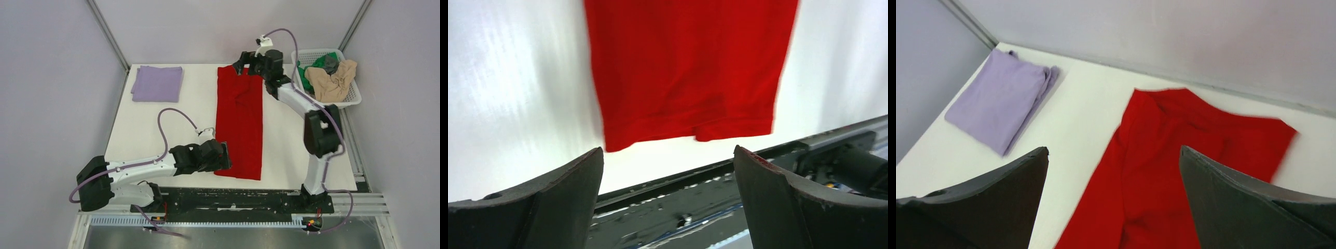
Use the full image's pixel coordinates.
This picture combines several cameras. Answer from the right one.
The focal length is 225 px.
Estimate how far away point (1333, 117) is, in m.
0.31
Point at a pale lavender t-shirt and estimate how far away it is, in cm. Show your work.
Position in the image: (1000, 98)
Opposite edges: (973, 137), (1025, 61)
Apparent size = √((1025 − 973)² + (137 − 61)²) = 92 px
Actual size ≈ 20.9 cm
Distance = focal length × actual size / apparent size = 225 × 20.9 / 92 = 51.1 cm
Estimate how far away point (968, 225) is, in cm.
6.9
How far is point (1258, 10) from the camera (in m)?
0.24
